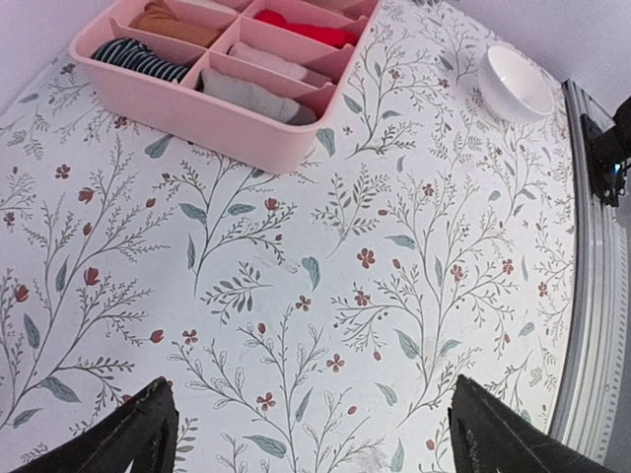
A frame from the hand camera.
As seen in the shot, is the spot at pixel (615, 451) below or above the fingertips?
below

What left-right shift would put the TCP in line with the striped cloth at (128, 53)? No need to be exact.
left: 0.16 m

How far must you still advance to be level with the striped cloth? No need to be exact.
about 0.21 m

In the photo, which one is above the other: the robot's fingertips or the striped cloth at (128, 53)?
the striped cloth at (128, 53)

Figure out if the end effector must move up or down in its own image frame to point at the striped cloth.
up

